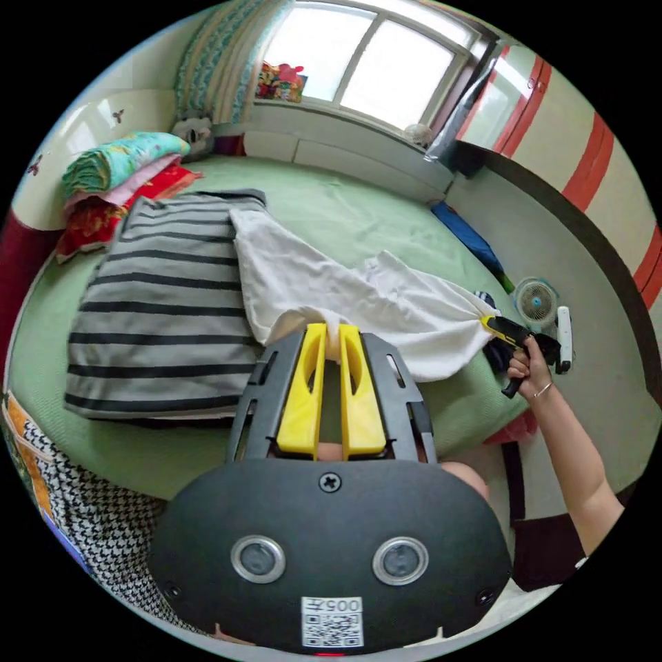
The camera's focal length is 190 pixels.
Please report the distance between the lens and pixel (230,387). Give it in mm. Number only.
180
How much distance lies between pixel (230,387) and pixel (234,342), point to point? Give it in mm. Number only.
50
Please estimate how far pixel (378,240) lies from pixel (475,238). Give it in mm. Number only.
887
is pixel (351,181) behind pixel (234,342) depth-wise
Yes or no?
yes
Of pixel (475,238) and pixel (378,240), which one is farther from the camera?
pixel (475,238)
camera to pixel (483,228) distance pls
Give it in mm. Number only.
966
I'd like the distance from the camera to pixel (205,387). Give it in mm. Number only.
165
